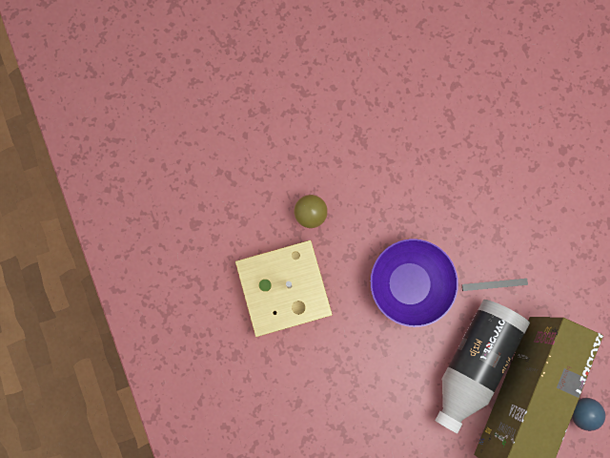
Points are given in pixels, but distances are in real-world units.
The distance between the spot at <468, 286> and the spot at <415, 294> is 2.7 inches.
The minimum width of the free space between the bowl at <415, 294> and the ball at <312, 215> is 3.2 inches.
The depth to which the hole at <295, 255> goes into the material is 0.4 inches.
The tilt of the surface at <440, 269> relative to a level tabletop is 46°.
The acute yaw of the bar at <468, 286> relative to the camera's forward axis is 80°.
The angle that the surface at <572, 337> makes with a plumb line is 90°.
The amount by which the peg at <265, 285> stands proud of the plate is 0.3 inches.
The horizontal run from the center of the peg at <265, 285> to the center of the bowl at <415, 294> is 7.3 inches.
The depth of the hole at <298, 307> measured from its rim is 0.8 inches.
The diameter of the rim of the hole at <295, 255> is 0.4 inches.
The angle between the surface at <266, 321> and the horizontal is 0°.
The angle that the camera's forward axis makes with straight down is 7°.
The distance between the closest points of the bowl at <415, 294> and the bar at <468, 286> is 1.0 inches.
